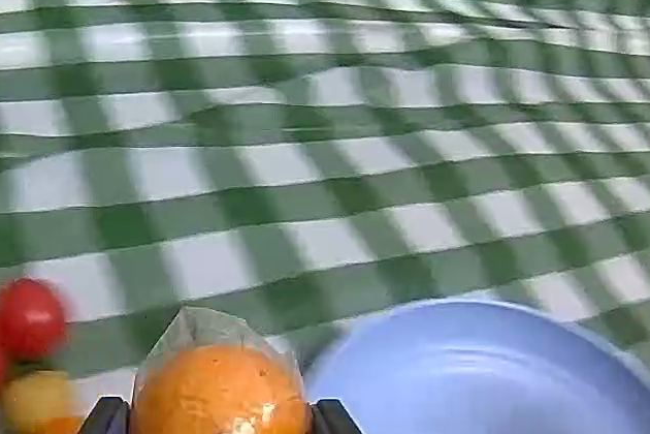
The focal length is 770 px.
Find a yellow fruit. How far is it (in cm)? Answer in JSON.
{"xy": [41, 397], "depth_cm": 26.6}
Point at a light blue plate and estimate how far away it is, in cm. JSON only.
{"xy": [523, 392], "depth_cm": 32.6}
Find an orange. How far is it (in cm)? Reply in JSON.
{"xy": [220, 425], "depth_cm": 13.5}
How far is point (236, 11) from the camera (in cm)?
50.4
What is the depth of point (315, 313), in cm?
33.9
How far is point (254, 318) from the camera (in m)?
0.33
